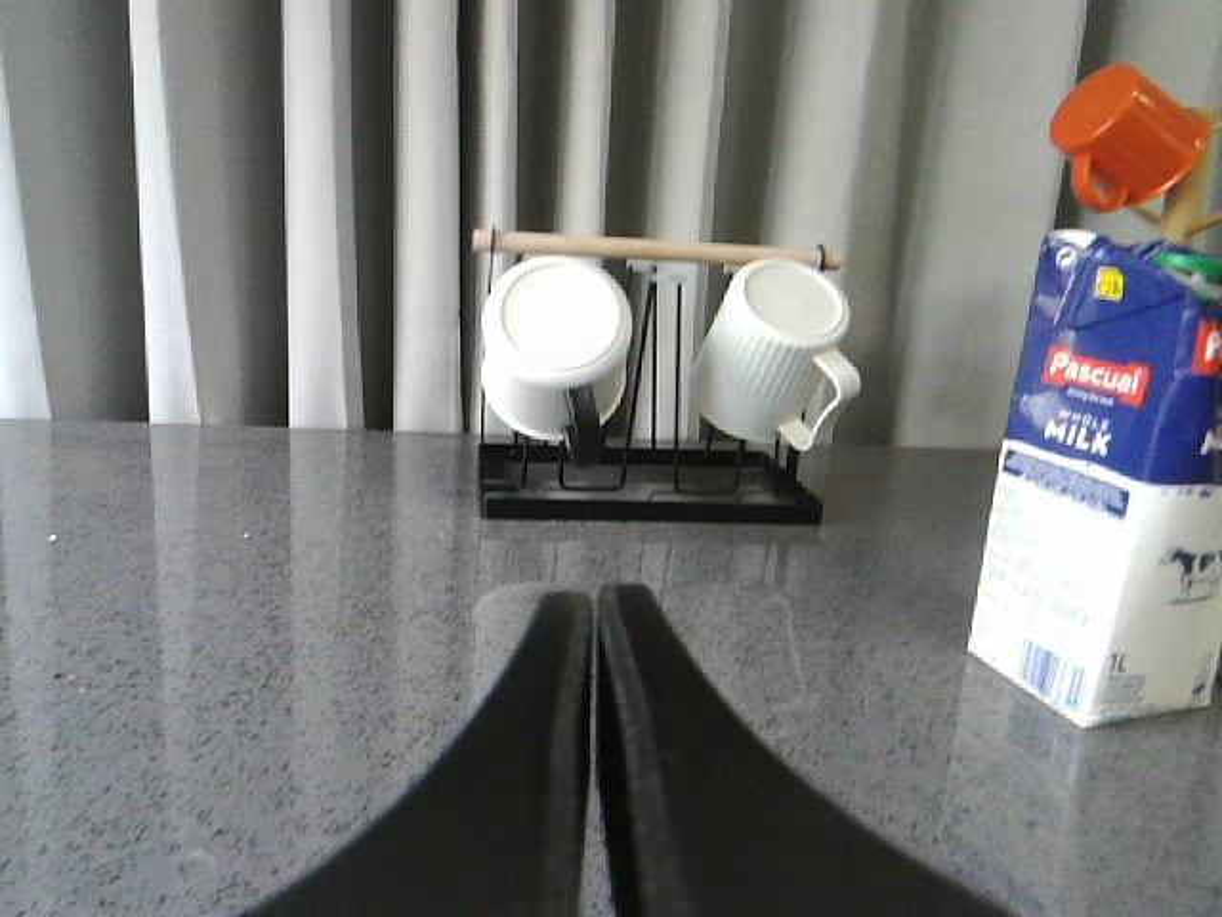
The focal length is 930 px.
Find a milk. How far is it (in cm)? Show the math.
Location: (1108, 497)
Opposite edges: (1082, 727), (1159, 244)
Span in pixels = √((1159 − 1082)² + (727 − 244)²) = 489 px
Physical span ≈ 19.9 cm
Distance from the camera = focal length × physical span / span in pixels = 930 × 19.9 / 489 = 37.8 cm
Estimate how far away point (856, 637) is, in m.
0.46
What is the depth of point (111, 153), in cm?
72.1
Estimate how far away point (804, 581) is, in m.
0.52
